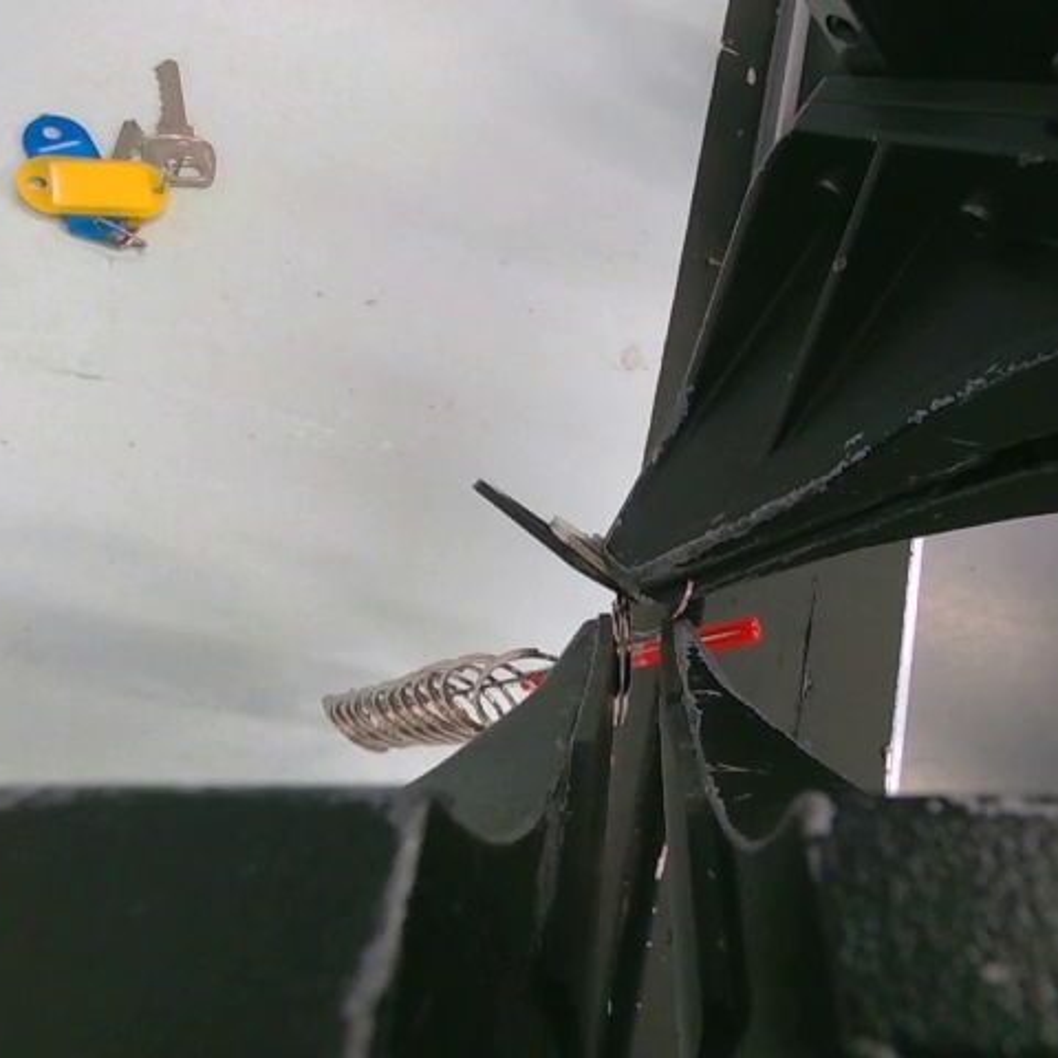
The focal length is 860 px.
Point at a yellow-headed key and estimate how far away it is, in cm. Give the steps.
Position in the image: (54, 186)
Opposite edges: (91, 214), (95, 159)
Apparent span = √((95 - 91)² + (214 - 159)²) = 55 px
Actual span ≈ 2.1 cm
Depth = focal length × actual span / apparent span = 860 × 2.1 / 55 = 32.8 cm
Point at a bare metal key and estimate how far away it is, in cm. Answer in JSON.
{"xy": [177, 153], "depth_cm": 33.5}
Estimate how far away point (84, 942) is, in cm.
3.1
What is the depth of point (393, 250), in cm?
37.0
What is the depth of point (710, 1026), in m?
0.07
